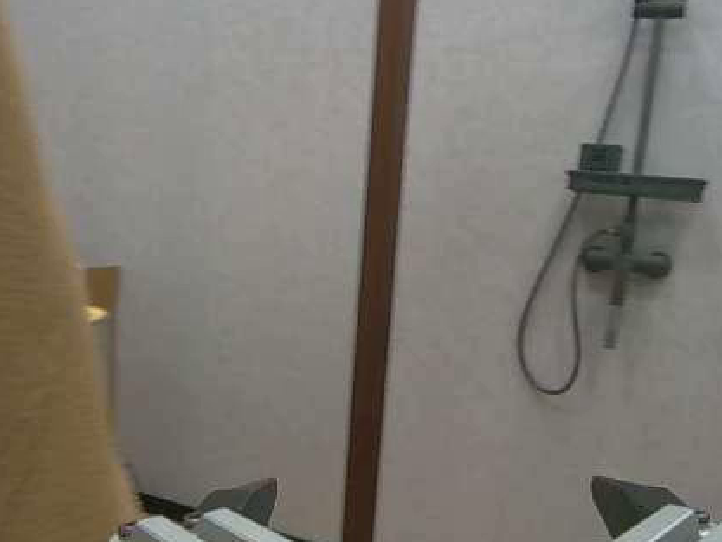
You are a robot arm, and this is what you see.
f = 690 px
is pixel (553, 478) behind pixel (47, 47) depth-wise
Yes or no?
No.

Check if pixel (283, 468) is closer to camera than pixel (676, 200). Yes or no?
No.

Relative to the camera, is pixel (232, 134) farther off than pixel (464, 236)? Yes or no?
Yes.

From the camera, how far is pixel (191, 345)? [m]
2.02 metres.

